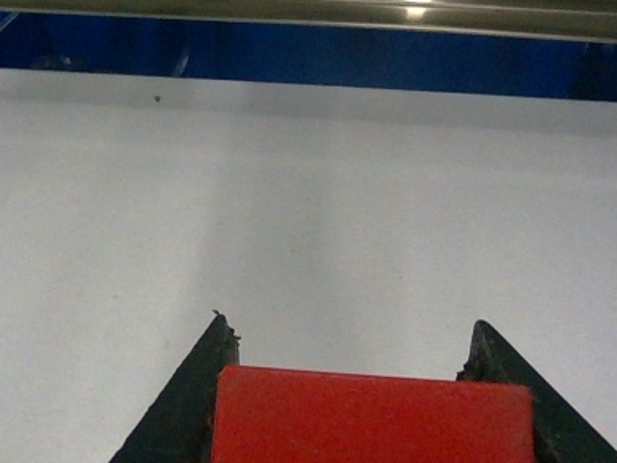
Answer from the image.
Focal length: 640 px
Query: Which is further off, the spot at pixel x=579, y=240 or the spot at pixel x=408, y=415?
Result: spot at pixel x=579, y=240
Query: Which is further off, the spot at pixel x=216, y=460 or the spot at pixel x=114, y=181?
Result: spot at pixel x=114, y=181
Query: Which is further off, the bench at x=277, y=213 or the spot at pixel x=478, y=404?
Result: bench at x=277, y=213
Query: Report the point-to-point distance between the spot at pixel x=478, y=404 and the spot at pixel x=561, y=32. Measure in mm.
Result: 331
